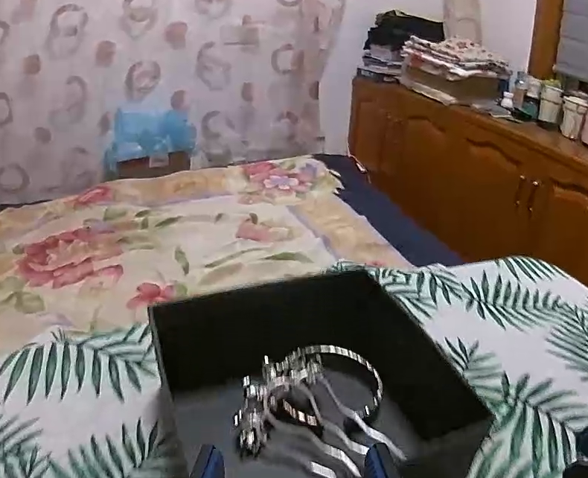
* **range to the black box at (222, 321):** 9.6 in
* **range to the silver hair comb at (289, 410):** 8.9 in
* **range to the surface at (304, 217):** 46.4 in
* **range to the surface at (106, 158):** 74.1 in
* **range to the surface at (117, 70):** 69.7 in
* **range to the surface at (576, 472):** 5.4 in
